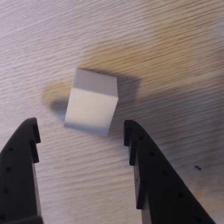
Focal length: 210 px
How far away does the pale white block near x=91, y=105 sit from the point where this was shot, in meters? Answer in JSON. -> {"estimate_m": 0.112}
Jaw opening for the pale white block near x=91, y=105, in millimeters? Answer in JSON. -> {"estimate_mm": 25}
